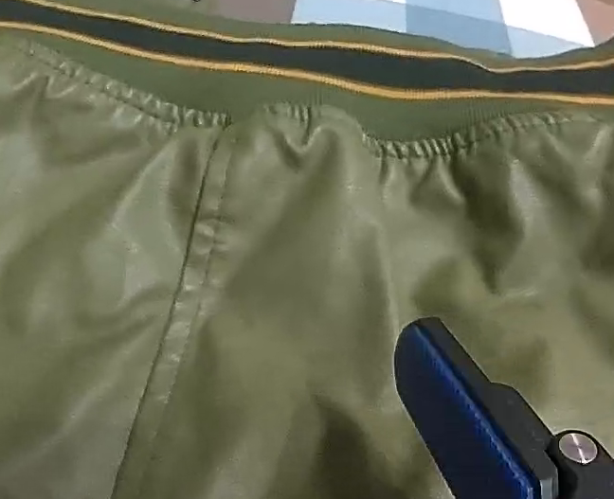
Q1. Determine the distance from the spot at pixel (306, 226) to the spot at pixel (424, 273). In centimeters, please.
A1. roughly 3.9 centimeters

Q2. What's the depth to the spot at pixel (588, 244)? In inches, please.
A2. roughly 7.2 inches

